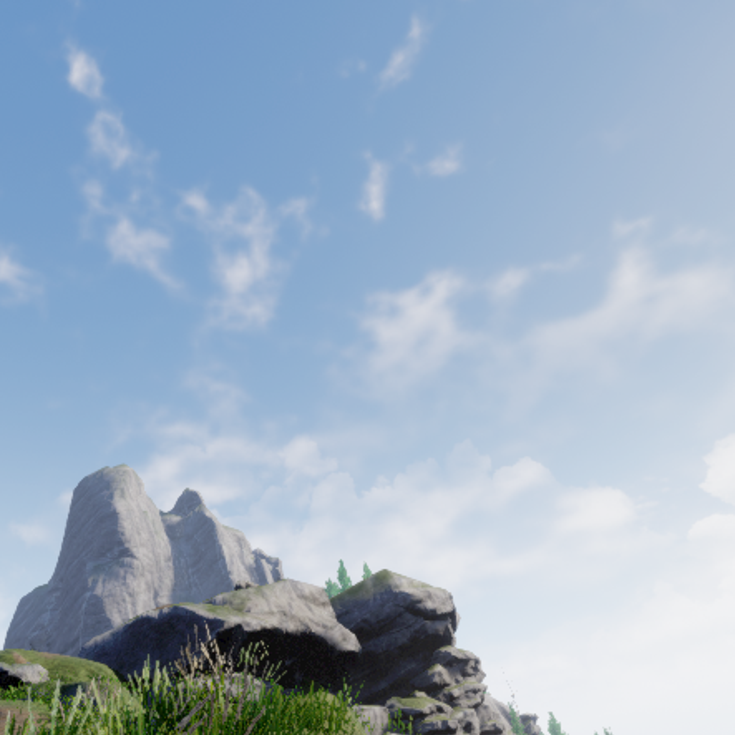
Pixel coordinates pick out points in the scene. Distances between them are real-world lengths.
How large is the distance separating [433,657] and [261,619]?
85.0 feet

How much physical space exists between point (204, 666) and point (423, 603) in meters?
29.5

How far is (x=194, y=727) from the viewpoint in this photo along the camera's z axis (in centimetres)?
465

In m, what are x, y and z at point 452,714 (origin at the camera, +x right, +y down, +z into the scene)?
(8.68, 38.86, 58.72)

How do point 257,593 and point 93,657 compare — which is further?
point 257,593

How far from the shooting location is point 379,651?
207 ft

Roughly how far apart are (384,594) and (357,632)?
17.8 ft

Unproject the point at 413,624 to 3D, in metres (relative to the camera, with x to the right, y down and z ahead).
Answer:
(5.02, 32.06, 64.16)

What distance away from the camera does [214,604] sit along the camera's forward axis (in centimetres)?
5296

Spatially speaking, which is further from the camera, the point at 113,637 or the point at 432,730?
the point at 432,730

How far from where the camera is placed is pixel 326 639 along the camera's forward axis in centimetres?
5459

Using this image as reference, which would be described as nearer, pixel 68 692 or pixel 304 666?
pixel 68 692

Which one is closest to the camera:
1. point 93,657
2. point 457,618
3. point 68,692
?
point 68,692

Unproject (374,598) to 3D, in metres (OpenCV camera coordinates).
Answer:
(0.30, 29.63, 65.29)

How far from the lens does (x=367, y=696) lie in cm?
6127

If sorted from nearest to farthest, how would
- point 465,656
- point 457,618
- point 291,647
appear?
point 291,647 → point 465,656 → point 457,618

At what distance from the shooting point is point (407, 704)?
55.4 metres

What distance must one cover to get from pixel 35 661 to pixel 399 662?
40.4 meters

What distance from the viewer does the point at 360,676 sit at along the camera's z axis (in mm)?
61821

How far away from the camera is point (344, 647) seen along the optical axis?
2189 inches

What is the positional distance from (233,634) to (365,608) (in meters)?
21.6

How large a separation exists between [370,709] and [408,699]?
6.17 metres

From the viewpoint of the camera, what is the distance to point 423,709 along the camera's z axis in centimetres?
5503
